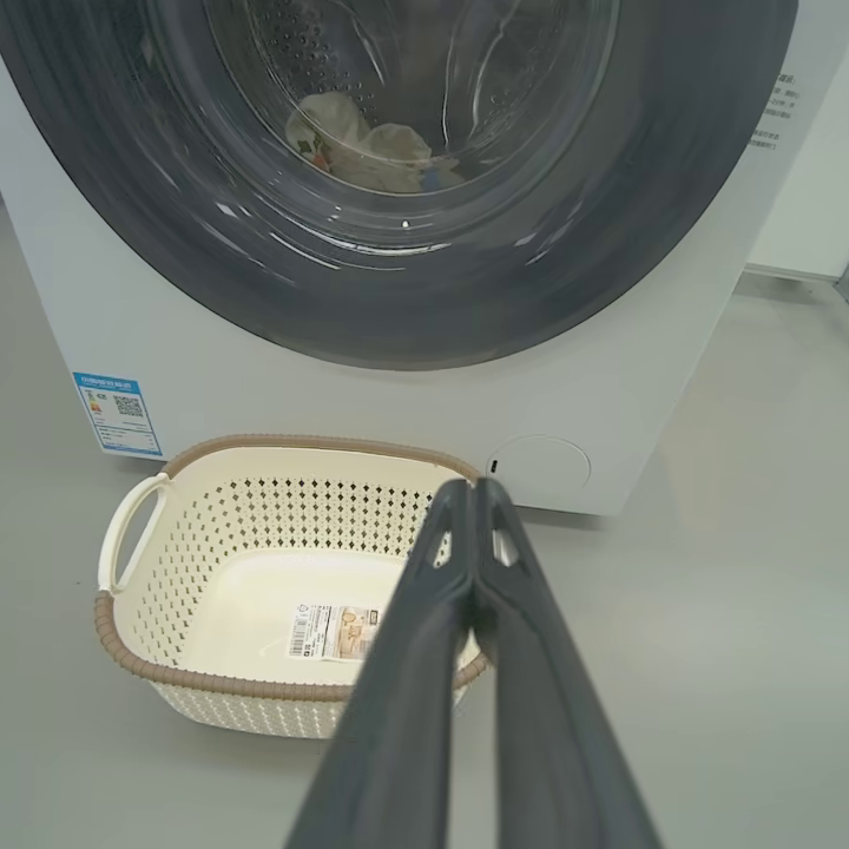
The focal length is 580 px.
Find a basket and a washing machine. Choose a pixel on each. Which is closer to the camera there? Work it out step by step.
Basket: pixel (242, 605), depth ≈ 55.3 cm
Washing machine: pixel (389, 214), depth ≈ 46.2 cm
Comparison: 46.2 < 55.3
Answer: washing machine
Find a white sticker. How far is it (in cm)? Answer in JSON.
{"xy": [331, 629], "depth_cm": 54.3}
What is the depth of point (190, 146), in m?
0.408
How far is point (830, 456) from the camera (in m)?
0.854
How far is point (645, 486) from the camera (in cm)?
75.2
